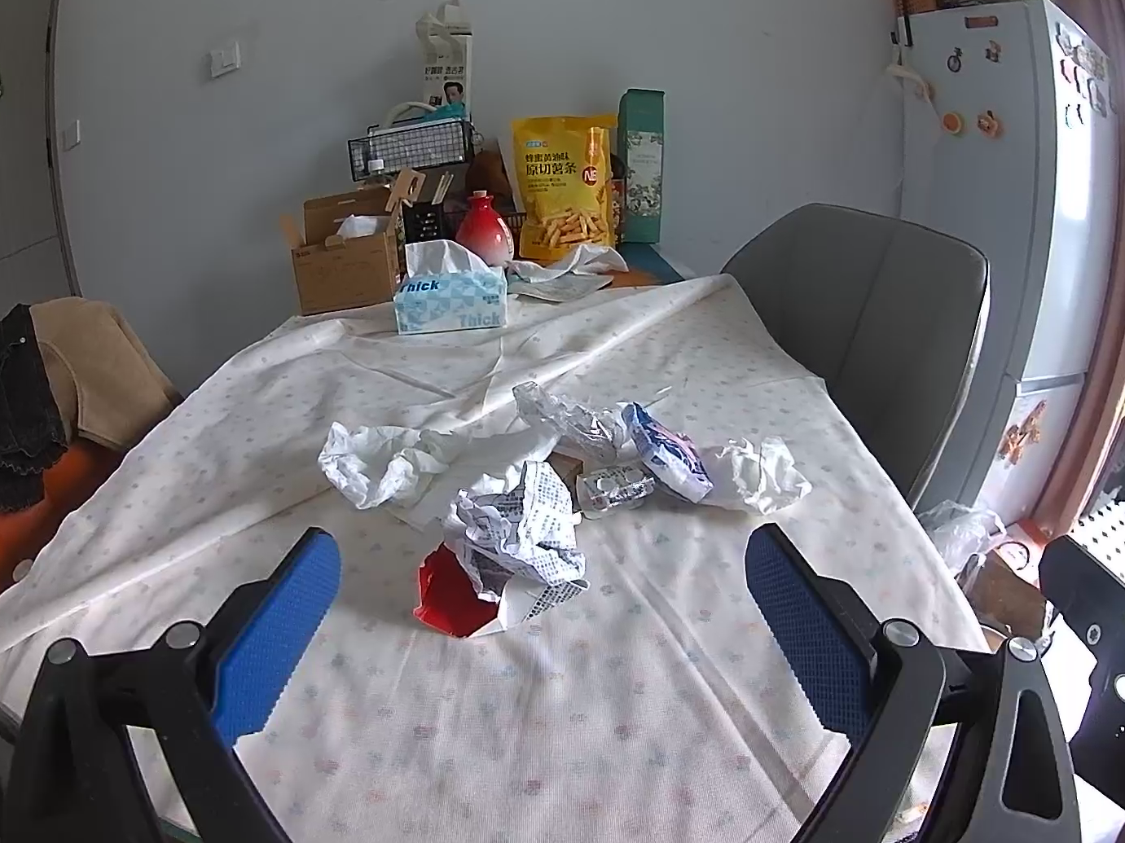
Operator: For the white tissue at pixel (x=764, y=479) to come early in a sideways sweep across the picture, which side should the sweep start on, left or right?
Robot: Right
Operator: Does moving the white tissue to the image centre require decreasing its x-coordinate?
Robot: Yes
